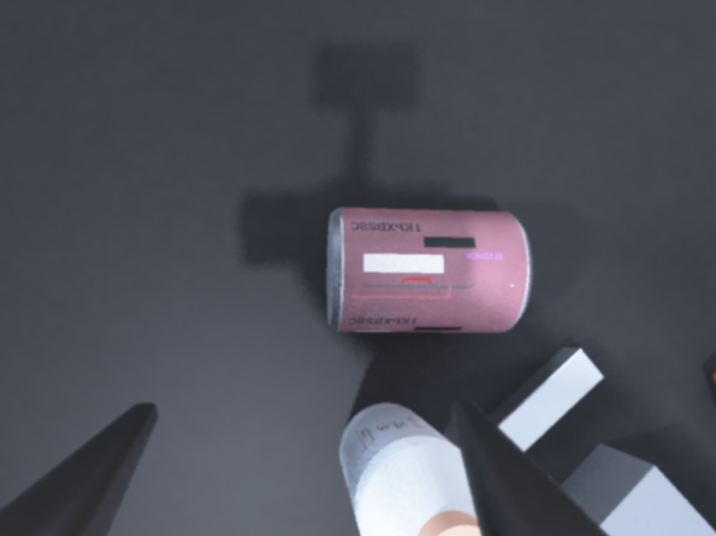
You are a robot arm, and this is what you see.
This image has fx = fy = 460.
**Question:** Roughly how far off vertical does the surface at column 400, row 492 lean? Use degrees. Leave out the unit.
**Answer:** 32

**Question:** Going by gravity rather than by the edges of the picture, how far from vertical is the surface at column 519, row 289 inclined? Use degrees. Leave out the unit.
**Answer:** 69

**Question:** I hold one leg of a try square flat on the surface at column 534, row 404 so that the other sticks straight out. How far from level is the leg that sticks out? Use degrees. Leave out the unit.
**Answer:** 89

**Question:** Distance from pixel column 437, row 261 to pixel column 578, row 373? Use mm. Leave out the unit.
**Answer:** 138

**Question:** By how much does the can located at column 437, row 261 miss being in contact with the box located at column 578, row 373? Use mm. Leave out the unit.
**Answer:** 50

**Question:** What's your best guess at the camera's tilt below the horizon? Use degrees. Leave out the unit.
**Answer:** 80

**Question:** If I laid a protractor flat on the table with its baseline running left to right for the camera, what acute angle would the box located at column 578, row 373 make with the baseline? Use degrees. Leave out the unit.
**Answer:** 40

